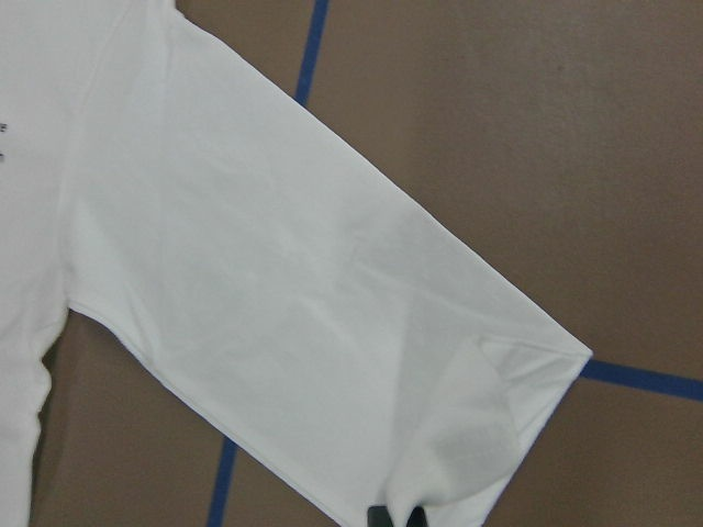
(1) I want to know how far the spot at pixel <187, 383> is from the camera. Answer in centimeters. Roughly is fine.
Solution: 32 cm, roughly.
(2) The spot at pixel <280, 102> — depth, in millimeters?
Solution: Estimated at 338 mm.
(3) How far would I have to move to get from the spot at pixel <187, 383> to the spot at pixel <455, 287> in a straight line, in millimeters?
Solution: roughly 179 mm
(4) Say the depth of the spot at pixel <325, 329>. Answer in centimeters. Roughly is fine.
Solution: About 31 cm from the camera.
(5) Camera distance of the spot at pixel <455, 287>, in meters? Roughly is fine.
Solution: Around 0.29 m.
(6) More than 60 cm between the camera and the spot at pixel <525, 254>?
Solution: No.
